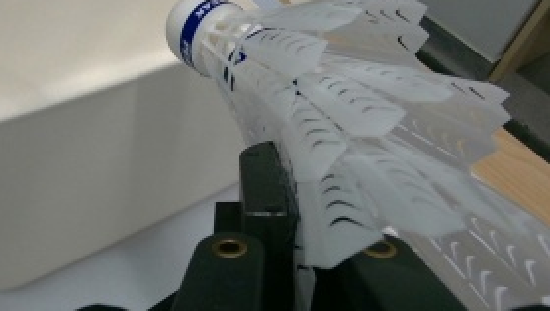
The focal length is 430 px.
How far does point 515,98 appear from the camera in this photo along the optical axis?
1422mm

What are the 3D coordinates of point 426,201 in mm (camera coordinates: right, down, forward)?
(31, 9, 93)

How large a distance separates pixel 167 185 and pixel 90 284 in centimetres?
8.1

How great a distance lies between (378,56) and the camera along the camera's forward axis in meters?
0.150

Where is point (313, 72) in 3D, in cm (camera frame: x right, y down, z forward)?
(1.0, -2.3, 11.8)

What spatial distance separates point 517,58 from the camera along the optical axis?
140.7 centimetres

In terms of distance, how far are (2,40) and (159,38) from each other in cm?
12.7

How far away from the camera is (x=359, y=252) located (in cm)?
7.5

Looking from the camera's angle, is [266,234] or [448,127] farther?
[448,127]

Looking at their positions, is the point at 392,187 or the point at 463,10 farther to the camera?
the point at 463,10

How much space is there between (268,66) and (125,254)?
21.1cm

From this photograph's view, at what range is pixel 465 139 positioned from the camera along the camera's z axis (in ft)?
0.416

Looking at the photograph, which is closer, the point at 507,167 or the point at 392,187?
the point at 392,187

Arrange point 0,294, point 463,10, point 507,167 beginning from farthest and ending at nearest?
point 463,10 > point 507,167 > point 0,294

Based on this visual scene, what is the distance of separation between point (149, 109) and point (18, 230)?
0.091 metres

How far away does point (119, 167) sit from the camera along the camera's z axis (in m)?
0.215

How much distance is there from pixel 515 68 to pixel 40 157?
1.620 meters

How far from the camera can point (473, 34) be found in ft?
4.612

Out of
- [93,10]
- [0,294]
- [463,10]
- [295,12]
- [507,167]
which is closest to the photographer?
[295,12]

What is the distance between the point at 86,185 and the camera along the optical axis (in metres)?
0.209

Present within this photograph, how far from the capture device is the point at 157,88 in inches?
7.33

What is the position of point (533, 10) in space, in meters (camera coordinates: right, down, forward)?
(0.723, -0.408, 1.258)

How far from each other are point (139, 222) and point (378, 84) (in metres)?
0.204
